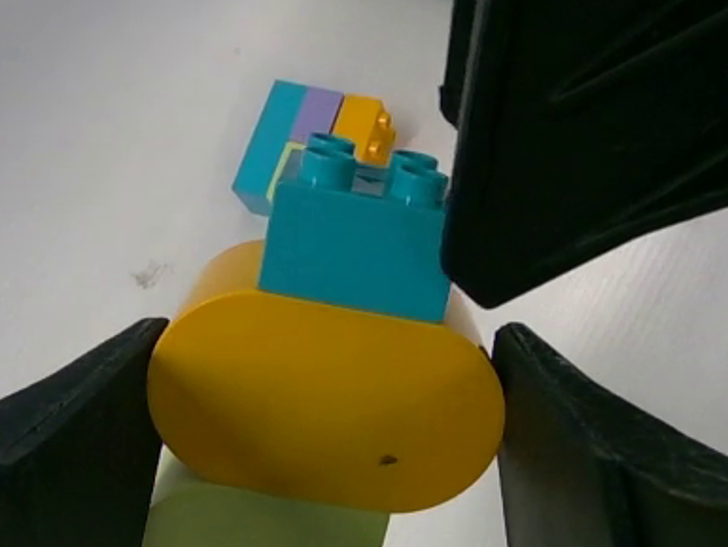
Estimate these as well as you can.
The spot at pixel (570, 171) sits 3.9 inches from the camera.
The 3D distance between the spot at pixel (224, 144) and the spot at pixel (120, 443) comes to 12.0 inches.
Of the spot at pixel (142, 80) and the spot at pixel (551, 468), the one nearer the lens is the spot at pixel (551, 468).
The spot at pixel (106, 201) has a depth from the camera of 16.0 inches.
